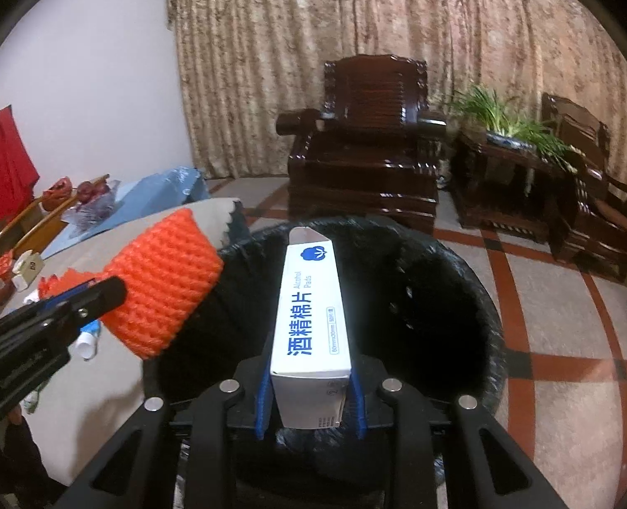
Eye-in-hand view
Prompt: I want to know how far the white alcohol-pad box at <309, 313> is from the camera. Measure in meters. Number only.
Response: 0.11

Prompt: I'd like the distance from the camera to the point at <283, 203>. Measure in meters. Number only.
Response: 1.71

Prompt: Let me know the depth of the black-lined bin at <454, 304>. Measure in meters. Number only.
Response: 0.23

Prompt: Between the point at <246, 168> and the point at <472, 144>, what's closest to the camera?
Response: point at <472, 144>

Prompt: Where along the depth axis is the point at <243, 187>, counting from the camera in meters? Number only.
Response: 2.10

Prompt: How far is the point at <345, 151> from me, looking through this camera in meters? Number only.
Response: 1.38

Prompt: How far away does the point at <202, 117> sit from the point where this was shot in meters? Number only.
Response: 2.11

